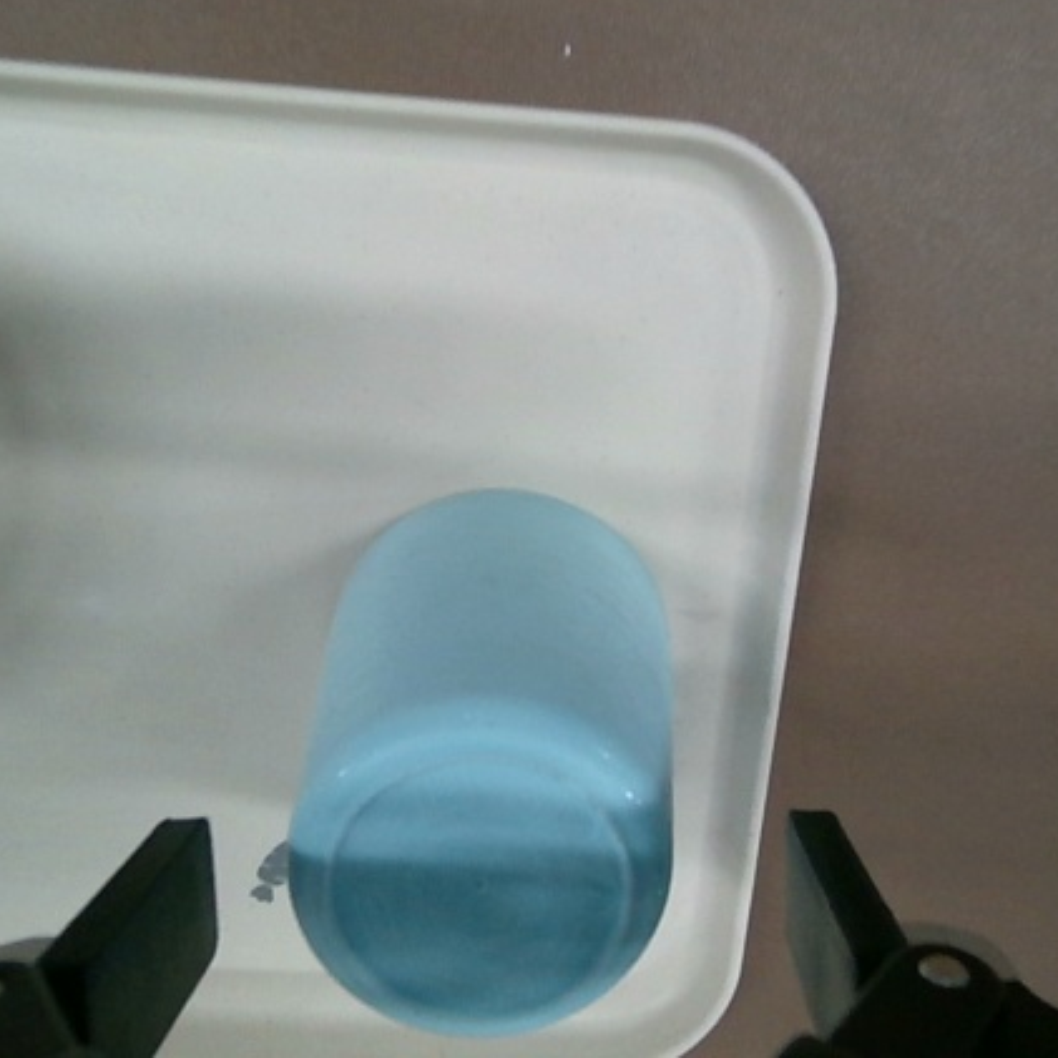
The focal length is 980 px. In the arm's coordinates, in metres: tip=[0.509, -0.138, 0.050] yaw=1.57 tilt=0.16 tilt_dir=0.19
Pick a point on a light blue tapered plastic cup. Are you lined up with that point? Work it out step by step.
Light blue tapered plastic cup: at (488, 795)
Spot straight below the gripper: (504, 834)
Offset right in the image: about 0.000 m
Offset up in the image: about 0.026 m
Image right, in the arm's axes = (cos(yaw), sin(yaw)) = (cos(1.57), sin(1.57)) = (0.001, 1.000)
Image up, in the arm's axes = (-sin(yaw), cos(yaw)) = (-1.000, 0.001)
Move = offset right * image right + offset up * image up = 0.000 * (0.001, 1.000) + 0.026 * (-1.000, 0.001) = (-0.026, 0.000) m
Goal = tip + move = (0.509, -0.138) + (-0.026, 0.000) = (0.483, -0.138) m
Distance to move = sqrt((-0.026)^2 + 0.000^2) = 0.026 m
Lined up (within 0.02 m)? 0.026 >= 0.02, so no
